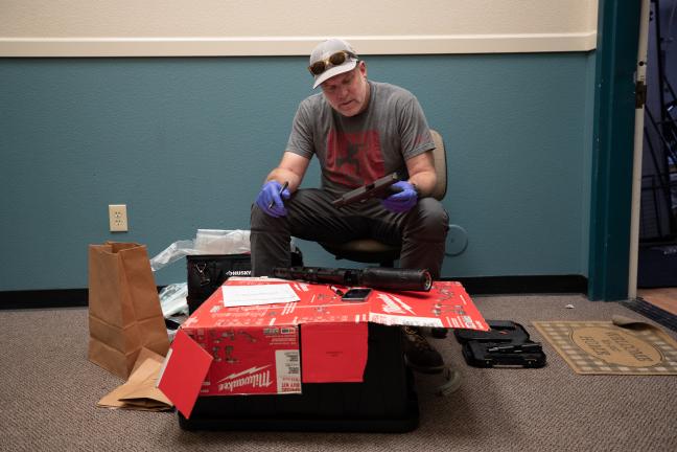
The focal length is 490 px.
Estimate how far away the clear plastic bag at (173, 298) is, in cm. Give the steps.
Edges: (173, 283), (173, 316)
Actual span ≈ 12.9 cm
Span in the image = 316 − 283 = 33 px
Distance from the camera = focal length × actual span ÷ span in the image = 490 × 12.9 ÷ 33 = 191.5 cm
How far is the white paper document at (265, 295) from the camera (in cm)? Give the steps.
Edges: (222, 296), (296, 293)
Actual span ≈ 17.9 cm
Span in the image = √((296 − 222)² + (296 − 293)²) = 74 px
Distance from the camera = focal length × actual span ÷ span in the image = 490 × 17.9 ÷ 74 = 118.5 cm
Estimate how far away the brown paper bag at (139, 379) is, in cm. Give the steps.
Edges: (97, 404), (171, 404)
Actual span ≈ 18.5 cm
Span in the image = 171 − 97 = 74 px
Distance from the camera = focal length × actual span ÷ span in the image = 490 × 18.5 ÷ 74 = 122.5 cm
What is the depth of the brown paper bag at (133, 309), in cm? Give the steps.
Edges: (125, 242), (125, 378)
Actual span ≈ 37.5 cm
Span in the image = 378 − 242 = 136 px
Distance from the camera = focal length × actual span ÷ span in the image = 490 × 37.5 ÷ 136 = 135.1 cm
